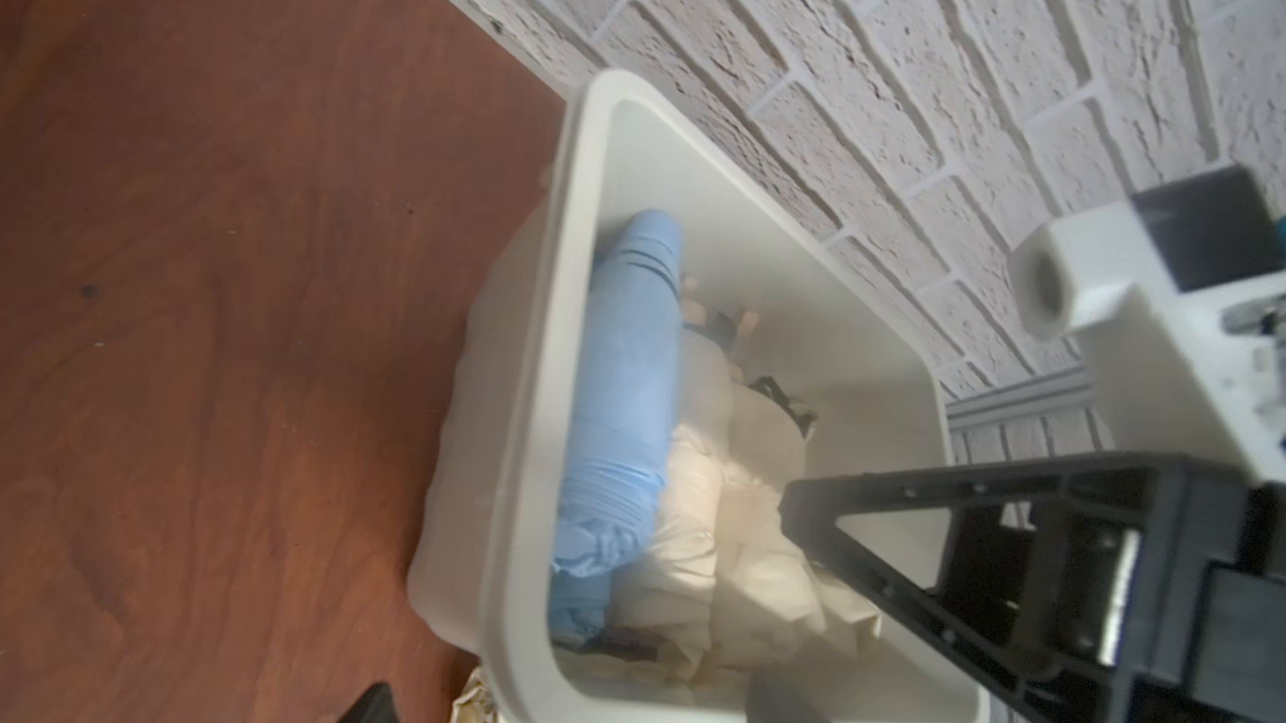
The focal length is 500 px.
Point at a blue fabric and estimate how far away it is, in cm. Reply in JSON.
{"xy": [626, 387], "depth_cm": 16.6}
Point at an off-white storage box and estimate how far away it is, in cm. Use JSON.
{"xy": [840, 353], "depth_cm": 33.2}
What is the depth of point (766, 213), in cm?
24.0
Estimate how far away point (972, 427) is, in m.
0.751
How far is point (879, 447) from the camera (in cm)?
33.2
